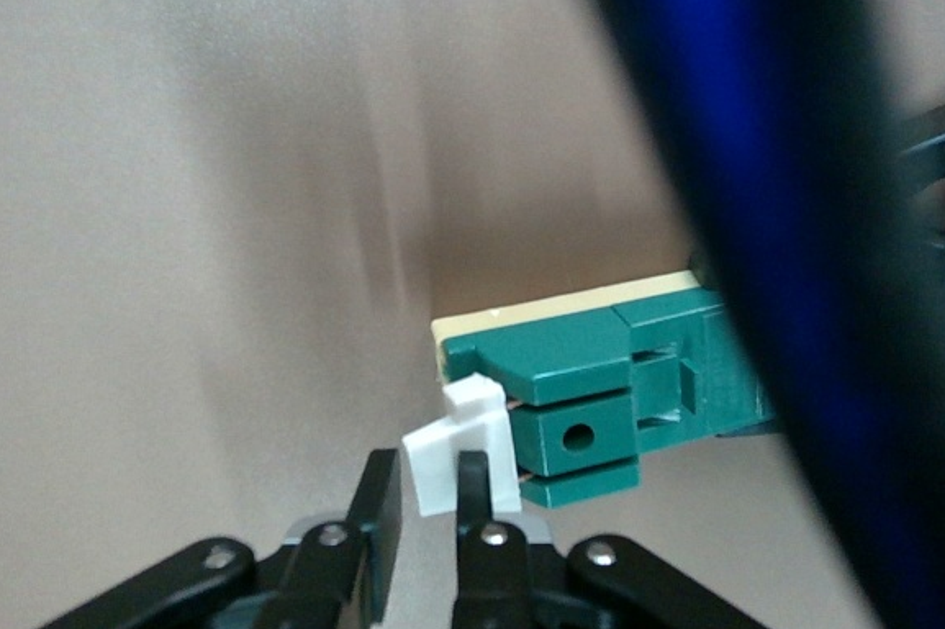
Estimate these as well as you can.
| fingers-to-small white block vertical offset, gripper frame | up by 2 cm |
